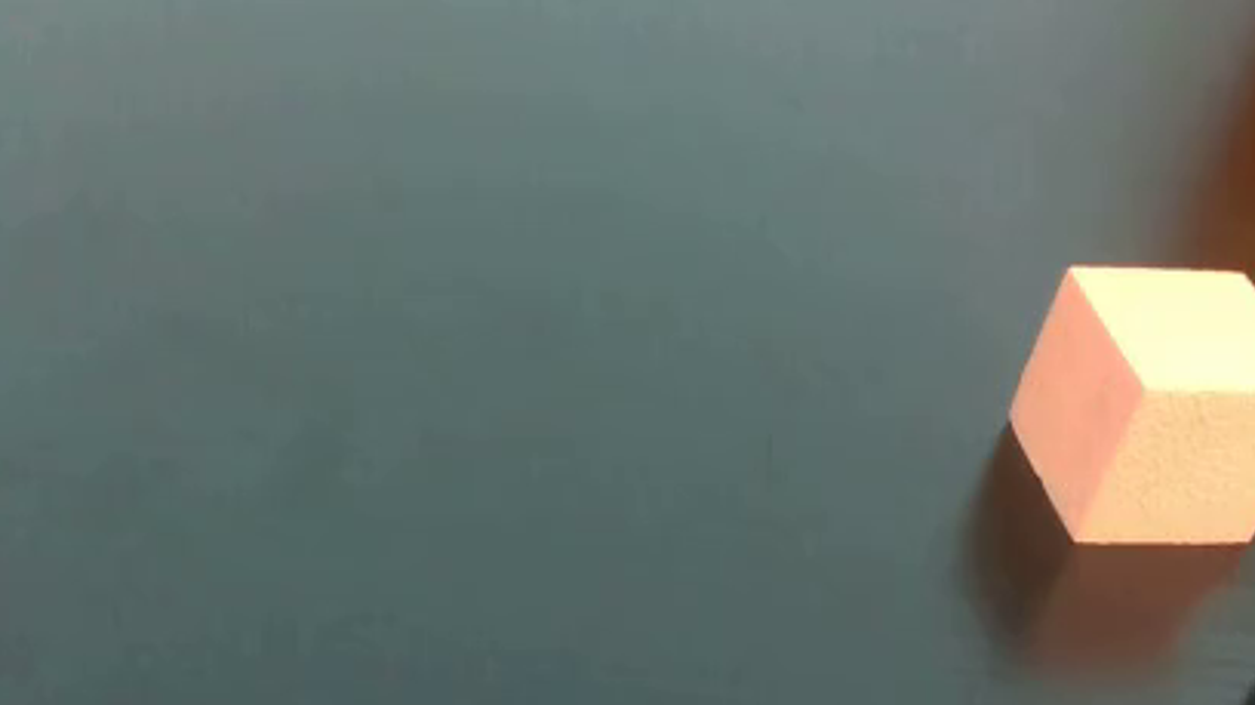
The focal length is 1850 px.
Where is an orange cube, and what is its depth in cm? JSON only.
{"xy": [1164, 383], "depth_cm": 32.4}
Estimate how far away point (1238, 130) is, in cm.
48.7
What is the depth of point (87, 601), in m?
0.294
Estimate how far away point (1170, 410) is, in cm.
32.7
